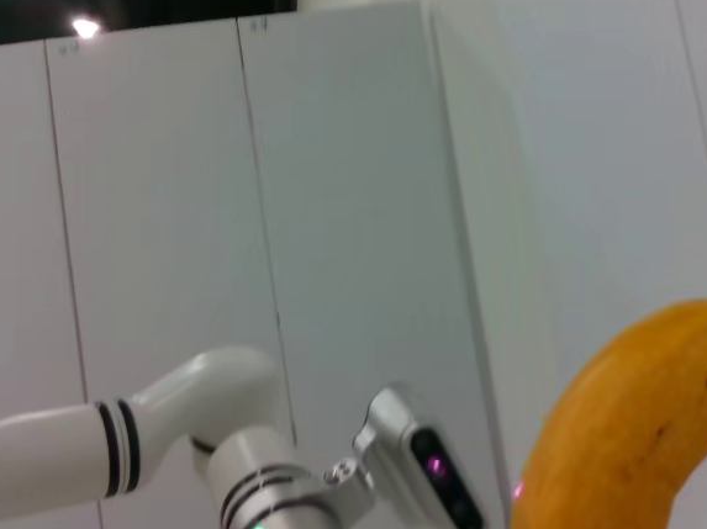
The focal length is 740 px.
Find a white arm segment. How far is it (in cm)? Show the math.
Location: (84, 453)
Opposite edges: (119, 399), (146, 480)
Apparent span = √((146 - 119)² + (480 - 399)²) = 85 px
Physical span ≈ 5.2 cm
Depth = focal length × physical span / apparent span = 740 × 5.2 / 85 = 45.3 cm
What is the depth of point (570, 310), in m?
0.88
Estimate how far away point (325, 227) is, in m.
1.41
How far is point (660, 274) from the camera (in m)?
0.66
